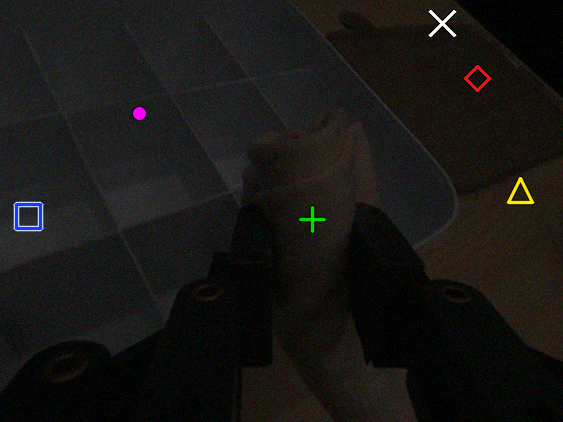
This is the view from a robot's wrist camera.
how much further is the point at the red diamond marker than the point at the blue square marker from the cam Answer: 27.2 centimeters.
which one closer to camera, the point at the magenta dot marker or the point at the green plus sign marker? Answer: The point at the green plus sign marker.
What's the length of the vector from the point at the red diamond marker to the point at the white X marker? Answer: 11.7 centimeters.
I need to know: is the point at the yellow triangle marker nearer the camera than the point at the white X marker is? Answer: Yep.
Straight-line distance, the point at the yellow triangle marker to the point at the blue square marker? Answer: 42.6 centimeters.
